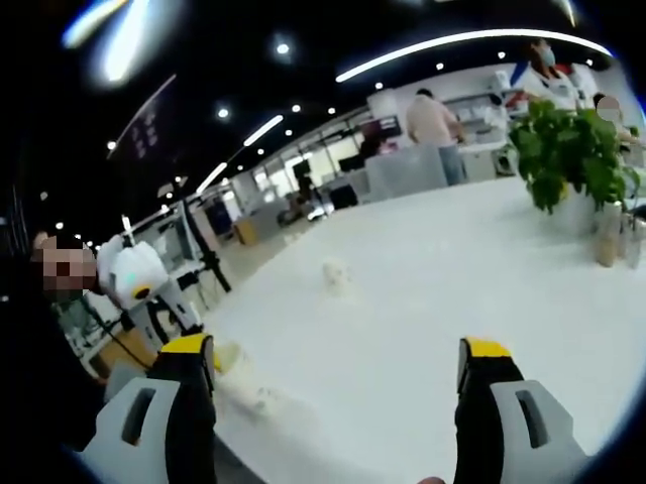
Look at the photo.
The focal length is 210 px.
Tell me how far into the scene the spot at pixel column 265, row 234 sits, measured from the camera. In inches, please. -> 210.5
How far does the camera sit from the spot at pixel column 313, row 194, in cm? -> 544.8
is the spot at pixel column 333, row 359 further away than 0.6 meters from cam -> No
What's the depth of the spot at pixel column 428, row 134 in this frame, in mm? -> 1978
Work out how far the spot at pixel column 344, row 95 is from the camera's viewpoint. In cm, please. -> 413.6
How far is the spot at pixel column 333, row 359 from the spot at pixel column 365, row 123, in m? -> 3.090
